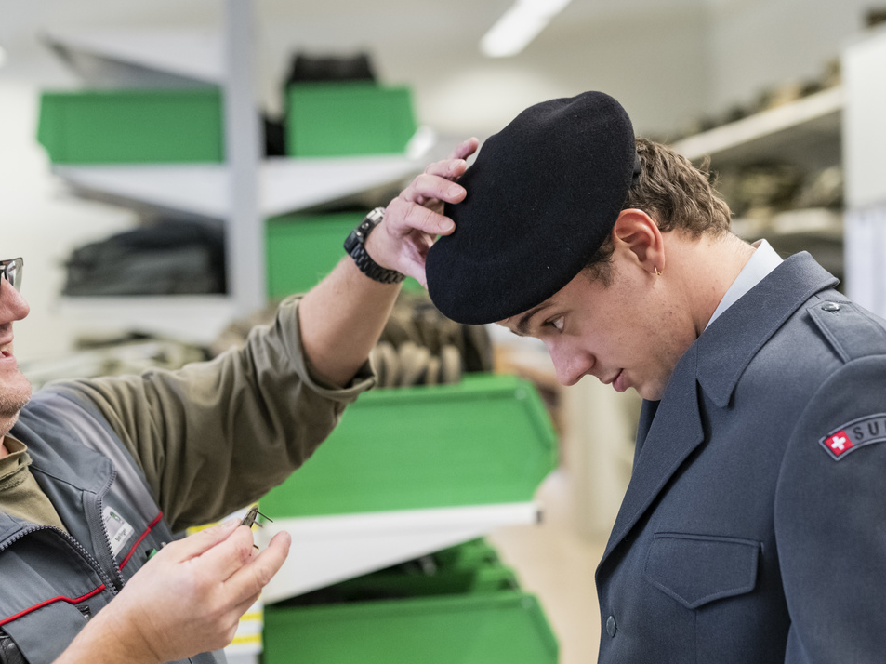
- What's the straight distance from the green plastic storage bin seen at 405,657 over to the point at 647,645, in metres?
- 0.75 meters
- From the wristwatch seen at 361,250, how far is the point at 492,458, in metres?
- 0.53 meters
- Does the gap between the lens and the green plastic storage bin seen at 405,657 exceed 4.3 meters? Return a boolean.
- false
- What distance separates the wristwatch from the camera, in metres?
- 1.40 meters
